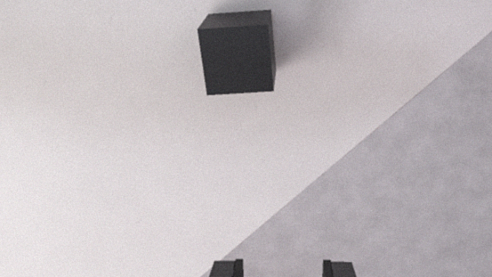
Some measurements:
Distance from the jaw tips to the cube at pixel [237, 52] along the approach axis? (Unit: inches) 7.8 inches.
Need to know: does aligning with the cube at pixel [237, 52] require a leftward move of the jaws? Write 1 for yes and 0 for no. 1
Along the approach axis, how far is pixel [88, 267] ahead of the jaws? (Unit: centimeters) 25.2 centimeters.
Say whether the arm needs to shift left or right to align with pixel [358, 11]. Right.
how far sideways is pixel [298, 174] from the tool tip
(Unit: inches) Right 0.4 inches.
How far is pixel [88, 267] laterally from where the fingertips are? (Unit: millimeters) Left 167 millimeters.
